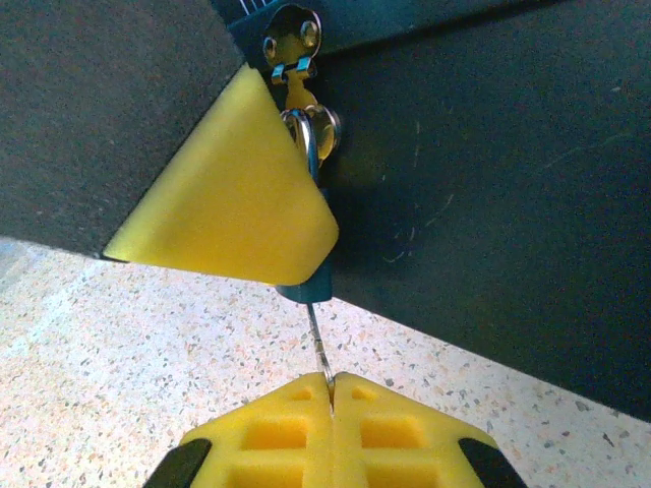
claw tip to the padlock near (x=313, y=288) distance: 3 cm
